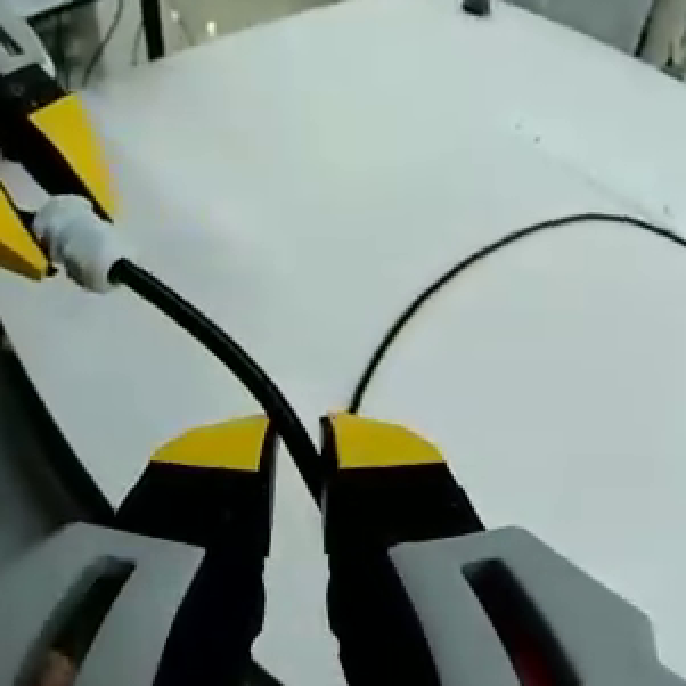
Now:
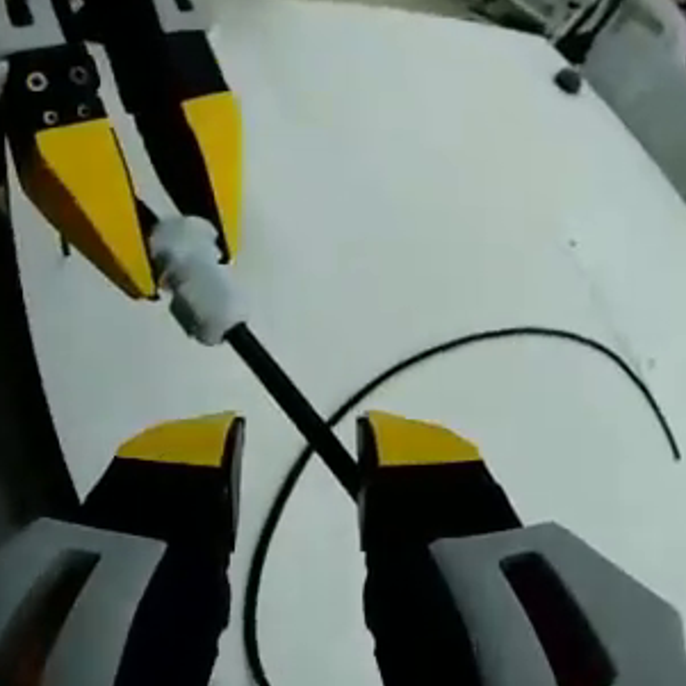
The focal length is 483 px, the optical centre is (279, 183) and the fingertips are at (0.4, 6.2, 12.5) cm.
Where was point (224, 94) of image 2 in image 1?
[65, 99]
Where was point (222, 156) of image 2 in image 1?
[76, 144]
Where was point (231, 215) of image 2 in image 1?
[99, 186]
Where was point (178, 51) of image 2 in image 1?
[17, 83]
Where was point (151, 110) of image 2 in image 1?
[13, 134]
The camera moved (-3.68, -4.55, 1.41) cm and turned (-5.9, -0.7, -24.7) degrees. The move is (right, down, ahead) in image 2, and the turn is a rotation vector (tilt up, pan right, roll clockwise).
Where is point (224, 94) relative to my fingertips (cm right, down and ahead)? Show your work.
Same point in image 1: (65, 99)
Lens distortion: too large to triangulate
Estimated depth ~ 14.7 cm
Right of the camera = (x - centre x) * depth / focal length = (224 - 279) * 14.7 / 483 = -1.7 cm
Down from the camera = (y - centre y) * depth / focal length = (94 - 183) * 14.7 / 483 = -2.7 cm
Offset = (right, down, depth) - fingertips = (-1.7, -2.7, 14.7) - (0.4, 6.2, 12.5) = (-2.1, -8.9, 2.2) cm
Between the fingers? no
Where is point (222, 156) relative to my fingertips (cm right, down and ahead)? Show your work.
Same point in image 1: (76, 144)
Lens distortion: small
Corrected for the turn = (76, 144) rotated by (5.9, 0.7, 24.7) degrees = (124, 13)
Parallax in y = 13 - 156 = -143 px
Pixels from centre = 13 - 183 = -170 px
Depth = (focal length * move down - pixels from centre * move ahead) / parallax = (483 * (-4.55) - (-170) * 1.41) / (-143) = (-2197.65 - (-239.7)) / (-143) = -1957.95 / (-143) = 13.7 cm
Right of the camera = (x - centre x) * depth / focal length = (222 - 279) * 13.7 / 483 = -1.6 cm
Down from the camera = (y - centre y) * depth / focal length = (156 - 183) * 13.7 / 483 = -0.8 cm
Offset = (right, down, depth) - fingertips = (-1.6, -0.8, 13.7) - (0.4, 6.2, 12.5) = (-2.0, -7.0, 1.2) cm
Between the fingers? no
